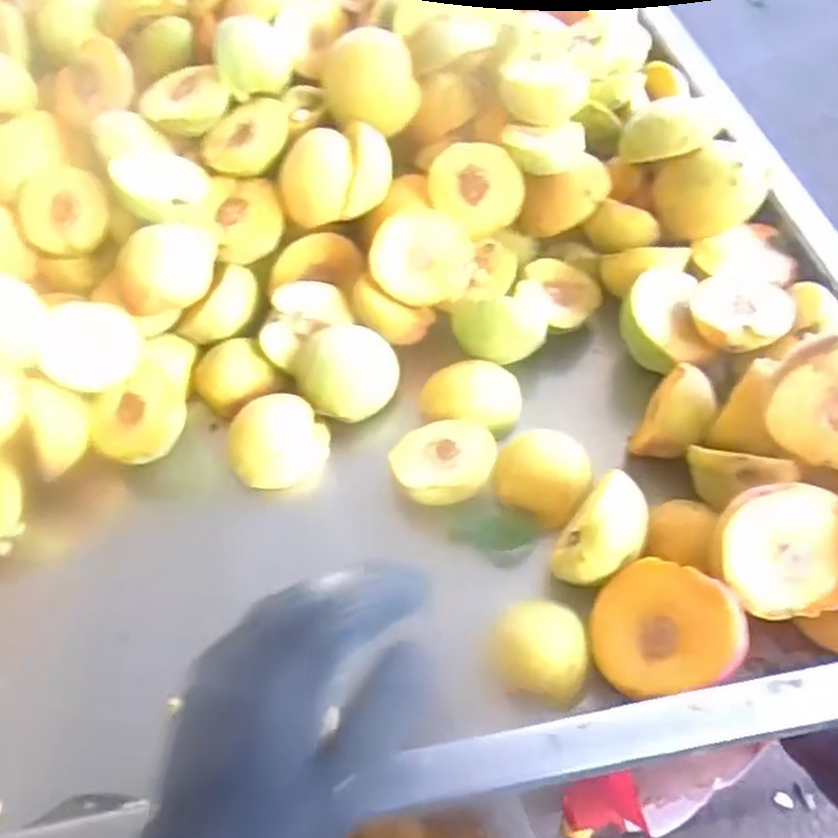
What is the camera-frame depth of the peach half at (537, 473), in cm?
44.4
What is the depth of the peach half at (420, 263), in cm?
51.5
